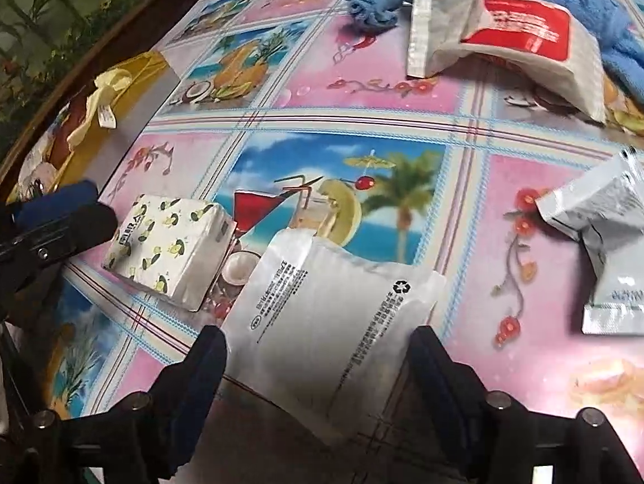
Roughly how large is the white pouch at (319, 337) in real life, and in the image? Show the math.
Physical size ≈ 7.0 cm
Endpoints: (282, 409), (361, 257)
Size in the image = √((361 − 282)² + (409 − 257)²) = 171 px
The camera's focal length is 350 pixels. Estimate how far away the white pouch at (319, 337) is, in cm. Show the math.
Distance = focal length × physical size / size in the image = 350 × 7.0 / 171 = 14.3 cm
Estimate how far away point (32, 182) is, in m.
0.214
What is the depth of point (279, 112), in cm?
21.5
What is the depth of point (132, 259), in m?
0.164
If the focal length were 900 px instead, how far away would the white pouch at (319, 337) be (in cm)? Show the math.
Distance = focal length × physical size / size in the image = 900 × 7.0 / 171 = 36.8 cm
